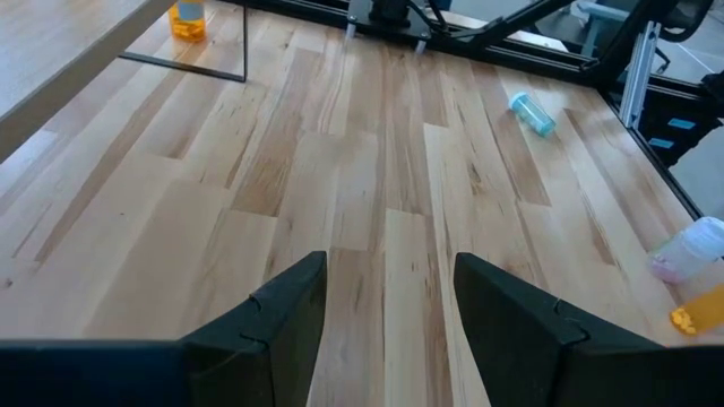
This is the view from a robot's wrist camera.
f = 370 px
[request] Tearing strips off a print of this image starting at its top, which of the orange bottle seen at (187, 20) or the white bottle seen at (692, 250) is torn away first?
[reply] the orange bottle
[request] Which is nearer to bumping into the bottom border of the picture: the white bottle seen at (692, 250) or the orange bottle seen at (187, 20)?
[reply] the white bottle
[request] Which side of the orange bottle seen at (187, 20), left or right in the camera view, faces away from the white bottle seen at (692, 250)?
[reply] left
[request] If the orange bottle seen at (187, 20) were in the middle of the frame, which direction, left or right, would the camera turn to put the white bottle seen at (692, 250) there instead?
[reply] right
